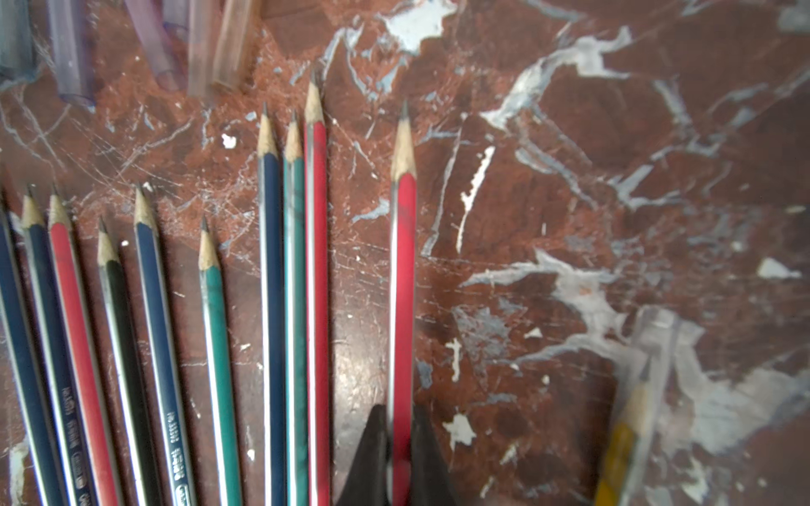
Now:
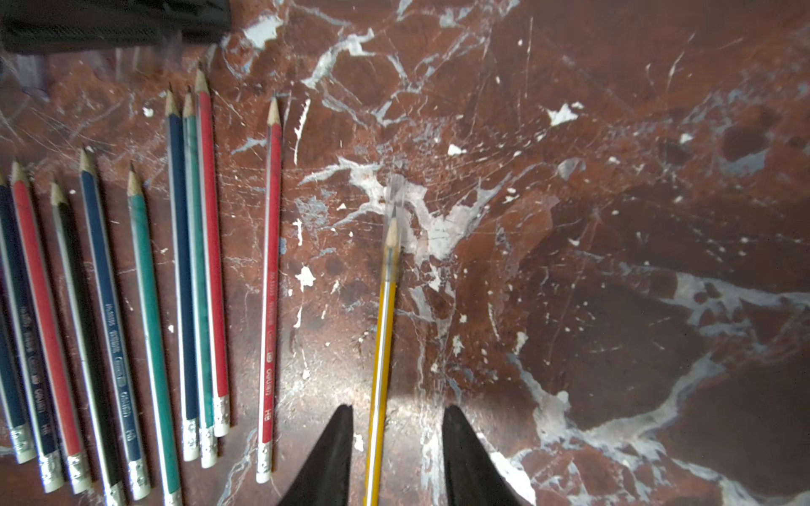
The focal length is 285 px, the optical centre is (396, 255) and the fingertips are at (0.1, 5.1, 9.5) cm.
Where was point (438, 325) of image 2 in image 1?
out of view
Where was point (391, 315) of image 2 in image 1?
out of view
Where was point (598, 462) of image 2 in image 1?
out of view
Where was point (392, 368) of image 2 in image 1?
out of view
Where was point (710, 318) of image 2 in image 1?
out of view
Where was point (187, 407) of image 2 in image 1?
out of view
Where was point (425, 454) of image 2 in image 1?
out of view
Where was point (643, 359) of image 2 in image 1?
out of view
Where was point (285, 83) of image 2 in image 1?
[451, 116]
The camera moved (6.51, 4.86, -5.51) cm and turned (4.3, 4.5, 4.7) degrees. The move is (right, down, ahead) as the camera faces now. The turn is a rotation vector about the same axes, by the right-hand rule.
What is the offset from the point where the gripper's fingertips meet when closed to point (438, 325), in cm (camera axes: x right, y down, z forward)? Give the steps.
In image 1: out of view, so can't triangulate
Depth ≈ 13.7 cm
Right of the camera ≈ 2.0 cm
Down from the camera ≈ 3.1 cm
Offset = (right, down, depth) - fingertips = (2.0, 3.1, 13.7) - (0.1, 5.1, 9.5) = (1.9, -2.0, 4.2) cm
Between the fingers? no
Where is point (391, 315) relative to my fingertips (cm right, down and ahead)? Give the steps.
In image 1: out of view, so can't triangulate
Depth ≈ 13.9 cm
Right of the camera ≈ -0.2 cm
Down from the camera ≈ 2.7 cm
Offset = (right, down, depth) - fingertips = (-0.2, 2.7, 13.9) - (0.1, 5.1, 9.5) = (-0.3, -2.4, 4.4) cm
Between the fingers? no
